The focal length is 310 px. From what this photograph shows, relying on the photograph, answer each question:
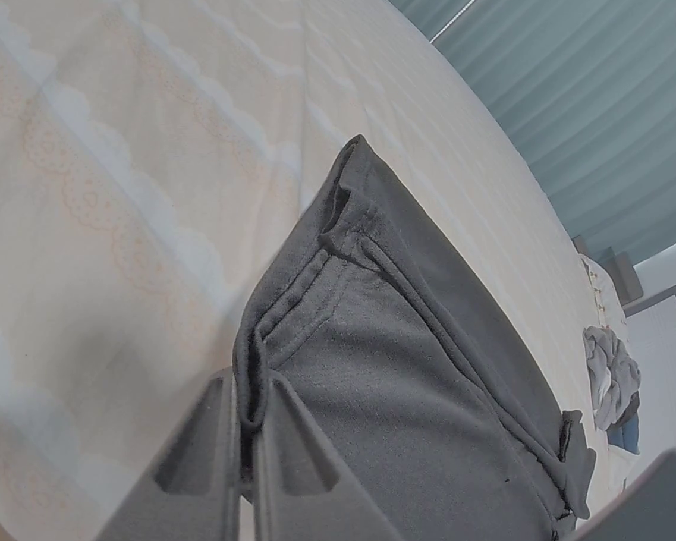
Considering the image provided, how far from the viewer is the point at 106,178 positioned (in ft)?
0.286

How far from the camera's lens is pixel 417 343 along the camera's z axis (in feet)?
0.591

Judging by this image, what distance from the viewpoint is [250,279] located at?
0.121 metres

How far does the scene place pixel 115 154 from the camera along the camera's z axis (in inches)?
3.61

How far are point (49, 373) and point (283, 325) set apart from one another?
85 millimetres

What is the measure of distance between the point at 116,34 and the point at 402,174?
0.235 metres

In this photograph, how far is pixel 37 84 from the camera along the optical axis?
0.071m

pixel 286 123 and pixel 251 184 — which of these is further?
pixel 286 123

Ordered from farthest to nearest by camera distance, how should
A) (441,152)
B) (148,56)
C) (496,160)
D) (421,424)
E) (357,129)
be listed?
(496,160)
(441,152)
(357,129)
(421,424)
(148,56)

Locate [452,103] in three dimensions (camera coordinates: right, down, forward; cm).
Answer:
(24.9, -32.1, 57.8)

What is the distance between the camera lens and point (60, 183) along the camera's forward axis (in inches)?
2.91

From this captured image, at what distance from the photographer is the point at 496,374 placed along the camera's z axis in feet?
0.785

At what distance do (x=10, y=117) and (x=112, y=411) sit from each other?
0.373 feet

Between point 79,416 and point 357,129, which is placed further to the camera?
point 357,129

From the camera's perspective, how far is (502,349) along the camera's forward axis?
268 millimetres

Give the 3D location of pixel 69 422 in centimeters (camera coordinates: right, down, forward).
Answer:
(-7.1, 4.8, 6.3)

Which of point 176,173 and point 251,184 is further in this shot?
point 251,184

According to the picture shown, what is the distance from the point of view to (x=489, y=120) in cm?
88.0

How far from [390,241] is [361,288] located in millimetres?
43

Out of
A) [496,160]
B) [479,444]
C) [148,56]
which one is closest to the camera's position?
[148,56]

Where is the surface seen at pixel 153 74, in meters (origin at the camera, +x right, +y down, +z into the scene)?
(-0.088, -0.098, 0.115)

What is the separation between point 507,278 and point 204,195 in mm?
358

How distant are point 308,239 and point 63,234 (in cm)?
10.6
